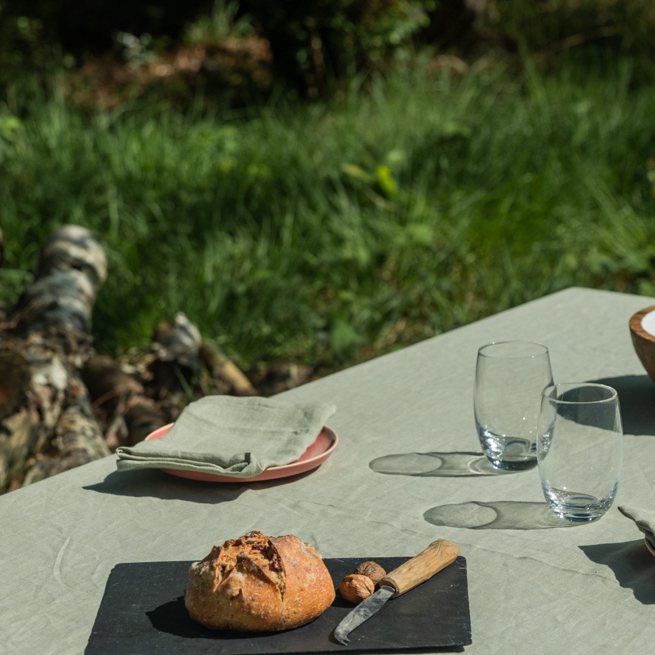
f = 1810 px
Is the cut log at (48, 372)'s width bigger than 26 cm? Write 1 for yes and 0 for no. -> 0
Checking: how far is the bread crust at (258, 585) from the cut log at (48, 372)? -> 166.9 cm
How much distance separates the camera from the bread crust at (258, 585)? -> 152.1 cm
